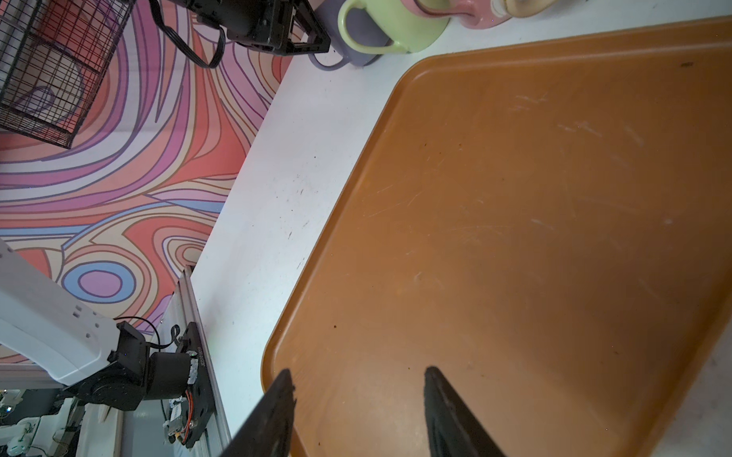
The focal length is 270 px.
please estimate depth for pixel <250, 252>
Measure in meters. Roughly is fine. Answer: Around 0.44 meters.
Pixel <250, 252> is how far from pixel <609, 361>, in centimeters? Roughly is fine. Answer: They're about 44 centimeters apart.
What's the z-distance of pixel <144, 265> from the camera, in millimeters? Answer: Roughly 599 millimeters.
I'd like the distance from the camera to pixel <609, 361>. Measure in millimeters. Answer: Roughly 137 millimeters from the viewpoint.
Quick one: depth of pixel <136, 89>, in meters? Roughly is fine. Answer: Around 0.50 meters.
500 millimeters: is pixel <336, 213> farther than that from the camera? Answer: No.
